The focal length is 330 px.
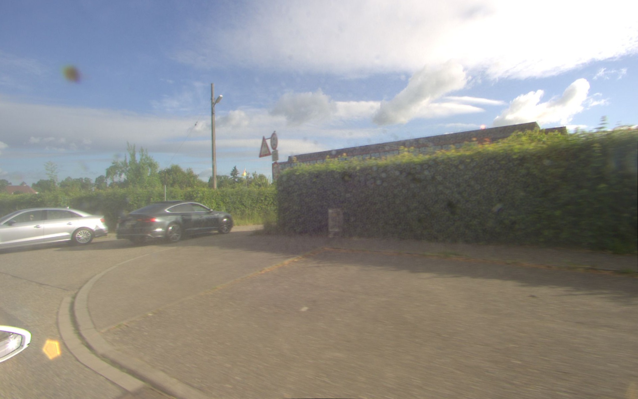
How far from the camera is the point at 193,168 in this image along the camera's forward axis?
3235cm

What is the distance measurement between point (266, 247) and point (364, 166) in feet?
11.7

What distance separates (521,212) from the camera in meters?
7.22

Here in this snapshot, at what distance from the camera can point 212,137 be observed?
19.8 meters

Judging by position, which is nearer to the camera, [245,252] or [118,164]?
[245,252]

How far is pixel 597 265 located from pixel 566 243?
1.44 metres

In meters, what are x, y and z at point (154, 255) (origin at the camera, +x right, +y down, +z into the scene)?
(-4.11, 1.20, 8.15)

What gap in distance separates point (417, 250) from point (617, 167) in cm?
405

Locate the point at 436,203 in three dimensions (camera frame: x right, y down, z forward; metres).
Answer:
(2.96, -0.04, 8.23)

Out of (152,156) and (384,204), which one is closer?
(384,204)

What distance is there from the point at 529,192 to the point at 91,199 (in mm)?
21448

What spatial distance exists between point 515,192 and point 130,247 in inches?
423

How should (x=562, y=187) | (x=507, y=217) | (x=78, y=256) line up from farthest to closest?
1. (x=78, y=256)
2. (x=507, y=217)
3. (x=562, y=187)

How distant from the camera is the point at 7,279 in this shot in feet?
20.7

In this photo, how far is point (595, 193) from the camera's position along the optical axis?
6.39m

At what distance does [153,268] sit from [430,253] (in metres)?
5.79

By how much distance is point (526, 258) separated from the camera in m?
6.20

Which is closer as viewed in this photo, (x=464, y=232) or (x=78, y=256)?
(x=464, y=232)

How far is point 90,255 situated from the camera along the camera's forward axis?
29.1 feet

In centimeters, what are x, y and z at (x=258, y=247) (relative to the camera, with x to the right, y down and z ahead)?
(-160, 106, 857)

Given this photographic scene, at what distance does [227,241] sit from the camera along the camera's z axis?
10.2 metres

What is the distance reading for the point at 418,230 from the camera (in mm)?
8486

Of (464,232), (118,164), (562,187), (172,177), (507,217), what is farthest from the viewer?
(172,177)
